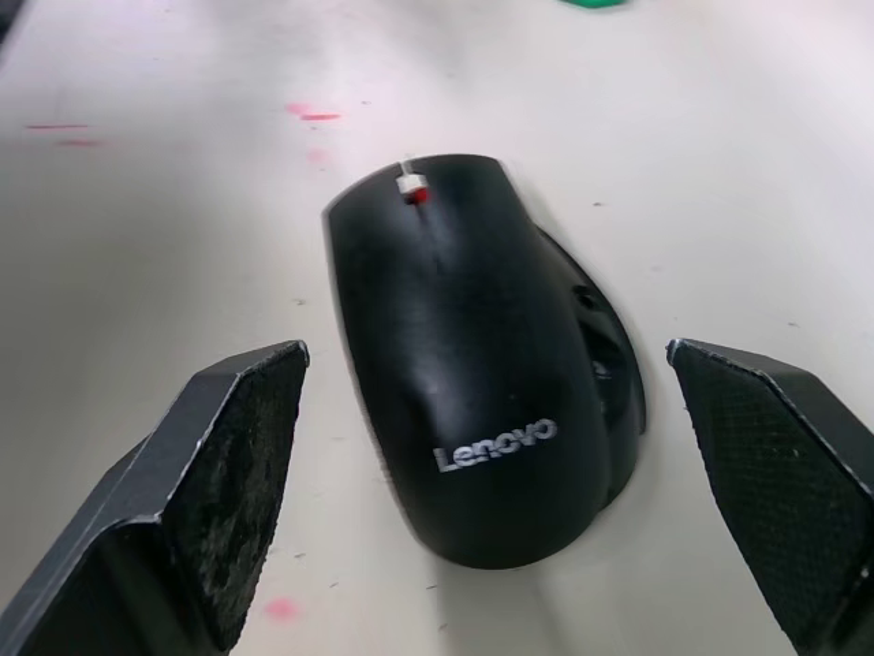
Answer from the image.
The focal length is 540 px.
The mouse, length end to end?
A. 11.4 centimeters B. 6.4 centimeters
A
